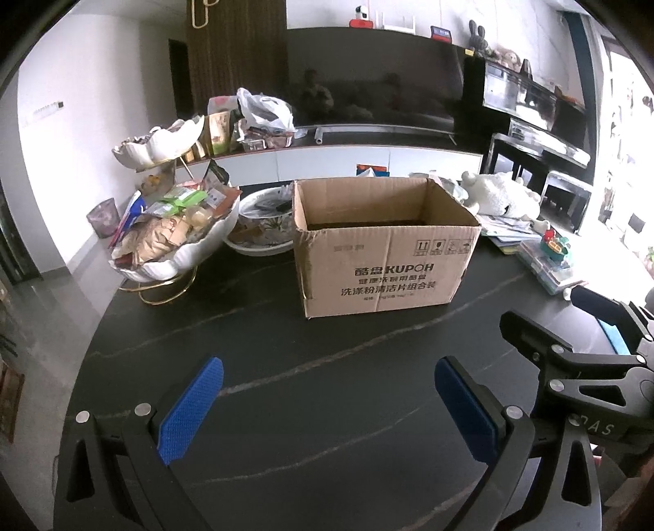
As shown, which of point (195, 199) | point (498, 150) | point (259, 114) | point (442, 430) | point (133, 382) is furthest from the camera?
point (498, 150)

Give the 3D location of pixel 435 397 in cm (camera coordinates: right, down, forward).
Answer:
(13.3, 14.0, 26.9)

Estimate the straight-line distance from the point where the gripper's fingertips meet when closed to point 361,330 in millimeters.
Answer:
225

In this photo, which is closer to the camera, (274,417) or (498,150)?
(274,417)

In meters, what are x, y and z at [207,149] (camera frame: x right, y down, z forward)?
(-0.726, -0.818, 1.249)

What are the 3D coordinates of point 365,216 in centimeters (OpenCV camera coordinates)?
(6.1, -10.8, 38.9)

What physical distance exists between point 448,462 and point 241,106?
1.70 metres

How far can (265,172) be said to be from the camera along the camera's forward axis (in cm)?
132.0

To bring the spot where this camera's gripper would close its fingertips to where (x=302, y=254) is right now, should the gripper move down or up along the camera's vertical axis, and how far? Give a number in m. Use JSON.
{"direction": "up", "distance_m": 0.068}

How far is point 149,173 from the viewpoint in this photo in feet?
7.43

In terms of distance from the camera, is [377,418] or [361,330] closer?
[377,418]

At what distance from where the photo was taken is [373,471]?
21.1cm

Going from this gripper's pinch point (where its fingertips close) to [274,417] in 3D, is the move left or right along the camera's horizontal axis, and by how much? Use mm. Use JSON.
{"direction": "left", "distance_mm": 61}

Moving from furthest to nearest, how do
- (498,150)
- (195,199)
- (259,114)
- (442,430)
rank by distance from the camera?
1. (498,150)
2. (259,114)
3. (195,199)
4. (442,430)

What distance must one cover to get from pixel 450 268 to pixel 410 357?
131 millimetres

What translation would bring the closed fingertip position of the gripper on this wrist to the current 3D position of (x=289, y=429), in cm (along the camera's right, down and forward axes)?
(-4.3, 13.0, 12.0)

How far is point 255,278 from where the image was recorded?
43.2 cm

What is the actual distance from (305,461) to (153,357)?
27.4 cm

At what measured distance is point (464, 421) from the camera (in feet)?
0.24

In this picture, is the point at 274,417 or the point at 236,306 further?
the point at 236,306

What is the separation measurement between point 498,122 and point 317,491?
1814mm

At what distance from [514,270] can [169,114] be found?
12.955 ft

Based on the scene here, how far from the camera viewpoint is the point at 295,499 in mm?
189

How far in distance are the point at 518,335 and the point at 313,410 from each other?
234 mm

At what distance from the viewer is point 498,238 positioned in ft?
1.56

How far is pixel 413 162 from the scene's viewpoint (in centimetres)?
131.5

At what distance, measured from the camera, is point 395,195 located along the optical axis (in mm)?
377
